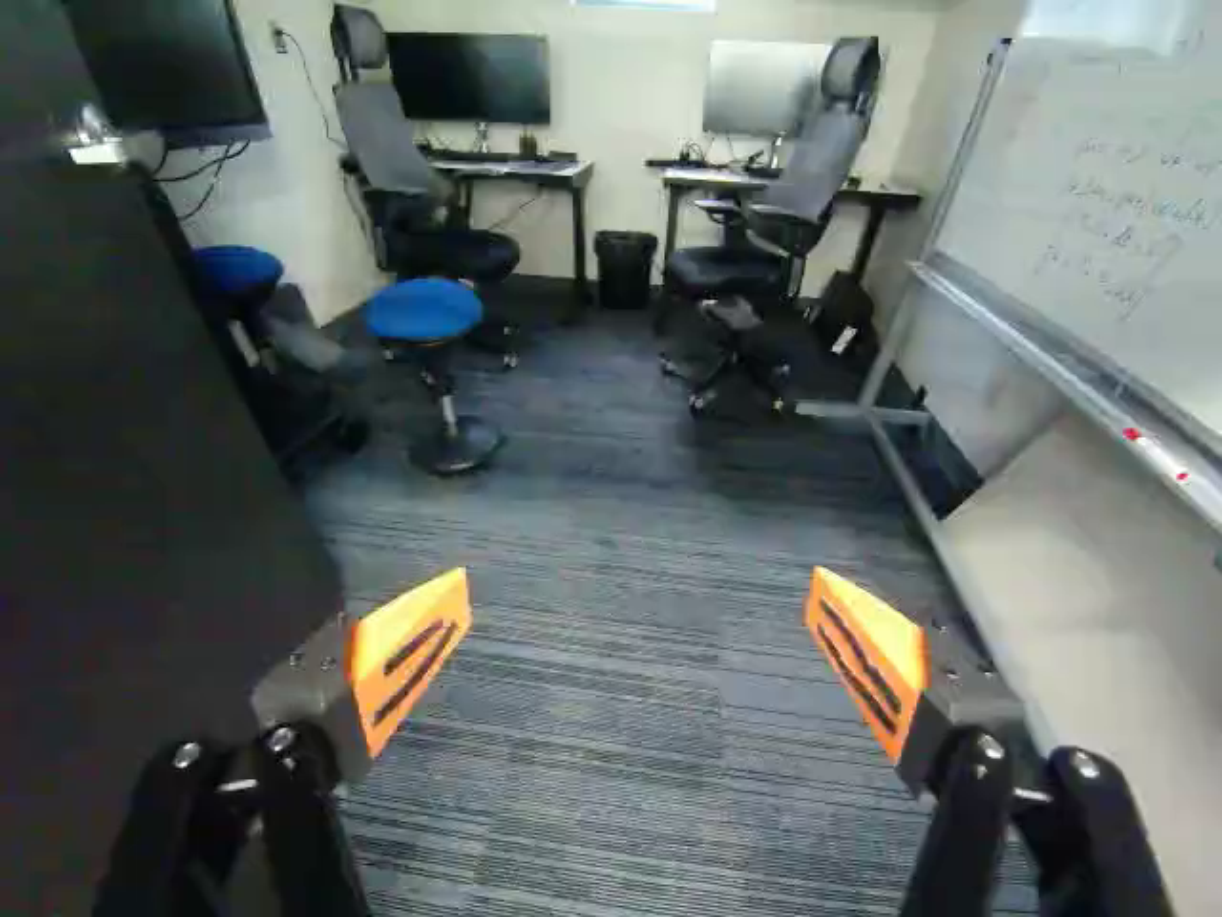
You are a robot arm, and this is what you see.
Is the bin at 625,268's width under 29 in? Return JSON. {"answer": true}
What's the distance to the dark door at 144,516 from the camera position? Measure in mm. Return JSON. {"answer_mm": 564}
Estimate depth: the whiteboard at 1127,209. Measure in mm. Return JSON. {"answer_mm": 814}
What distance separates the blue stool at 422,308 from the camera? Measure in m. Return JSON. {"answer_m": 1.313}
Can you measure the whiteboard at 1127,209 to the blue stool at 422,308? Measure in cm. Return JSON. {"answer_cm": 161.0}
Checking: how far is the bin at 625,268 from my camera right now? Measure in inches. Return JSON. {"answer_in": 109.4}
